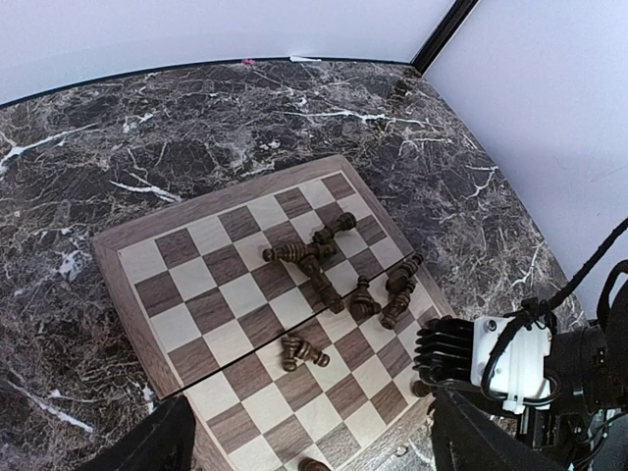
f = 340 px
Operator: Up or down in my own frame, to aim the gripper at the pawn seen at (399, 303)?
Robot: Go down.
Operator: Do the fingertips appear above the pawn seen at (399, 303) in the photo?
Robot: No.
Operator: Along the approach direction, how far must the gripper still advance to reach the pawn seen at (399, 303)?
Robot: 188 millimeters or so.
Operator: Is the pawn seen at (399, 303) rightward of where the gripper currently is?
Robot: yes
